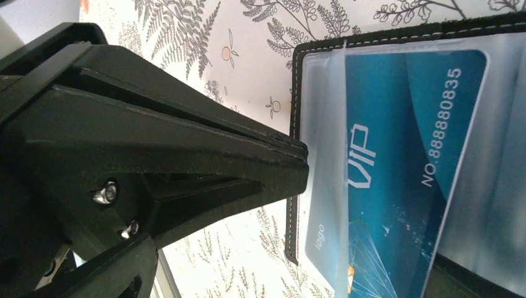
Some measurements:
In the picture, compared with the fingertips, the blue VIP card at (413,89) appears higher.
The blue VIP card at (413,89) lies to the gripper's right.
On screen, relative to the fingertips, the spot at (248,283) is lower.
